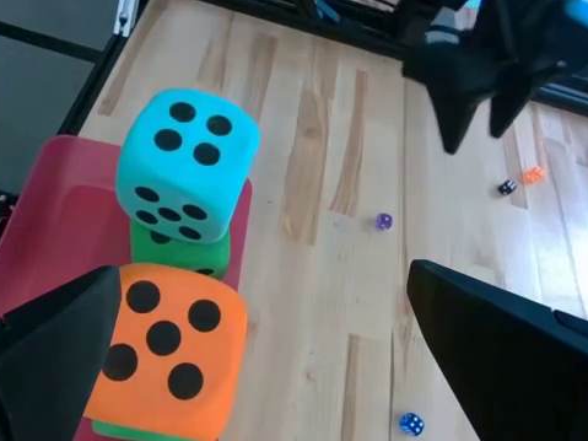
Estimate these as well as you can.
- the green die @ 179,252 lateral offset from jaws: left by 5.3 centimeters
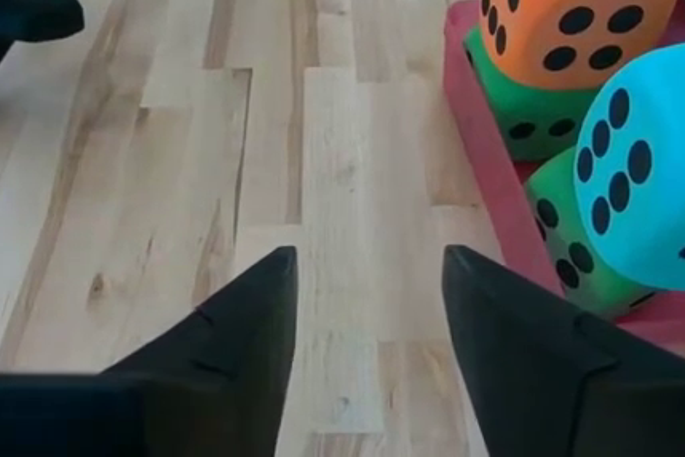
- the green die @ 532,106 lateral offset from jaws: right by 11.7 centimeters
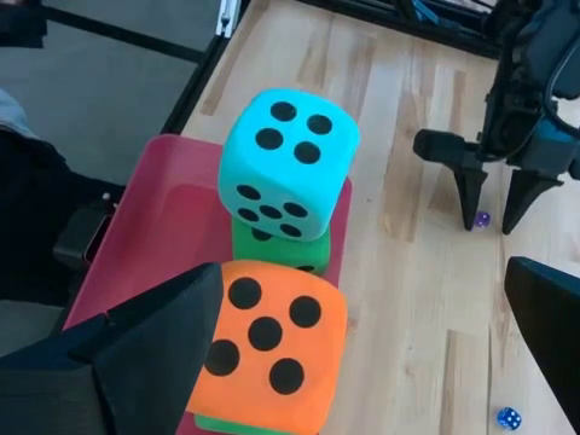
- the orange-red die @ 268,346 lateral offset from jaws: left by 4.4 centimeters
